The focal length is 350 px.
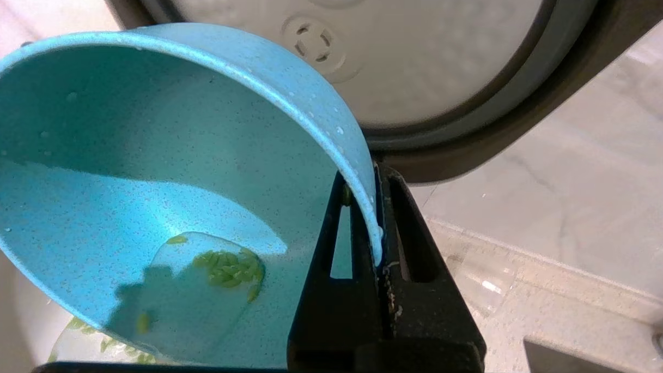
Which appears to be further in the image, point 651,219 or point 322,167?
point 651,219

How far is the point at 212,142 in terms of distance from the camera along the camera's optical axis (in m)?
0.140

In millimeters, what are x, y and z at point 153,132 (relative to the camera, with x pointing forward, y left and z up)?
(129, 65, 20)

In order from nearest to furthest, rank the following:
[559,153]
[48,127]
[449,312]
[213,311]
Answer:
1. [449,312]
2. [48,127]
3. [213,311]
4. [559,153]

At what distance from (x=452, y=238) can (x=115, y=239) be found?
426 millimetres

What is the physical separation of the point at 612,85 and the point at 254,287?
0.382 meters

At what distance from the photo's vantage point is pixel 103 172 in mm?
125

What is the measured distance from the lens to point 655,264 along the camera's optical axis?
444mm

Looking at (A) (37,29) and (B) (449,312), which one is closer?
(B) (449,312)

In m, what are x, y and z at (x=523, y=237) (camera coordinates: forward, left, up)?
(0.456, -0.253, -0.067)

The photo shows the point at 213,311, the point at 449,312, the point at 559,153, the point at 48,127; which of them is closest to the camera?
the point at 449,312

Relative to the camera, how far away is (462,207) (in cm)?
44.6

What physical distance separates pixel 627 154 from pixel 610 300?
0.246m

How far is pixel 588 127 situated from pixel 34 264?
449mm

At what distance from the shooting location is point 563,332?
45.7cm

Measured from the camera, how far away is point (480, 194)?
1.412 ft

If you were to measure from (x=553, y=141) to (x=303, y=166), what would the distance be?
0.343m

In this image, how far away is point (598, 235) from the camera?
17.09 inches

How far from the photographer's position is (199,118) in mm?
133

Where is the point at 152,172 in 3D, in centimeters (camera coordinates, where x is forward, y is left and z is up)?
(13.9, 7.0, 0.6)

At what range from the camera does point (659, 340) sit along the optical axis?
1.621 feet

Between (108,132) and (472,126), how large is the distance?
7.35 inches

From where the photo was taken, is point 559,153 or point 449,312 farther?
point 559,153
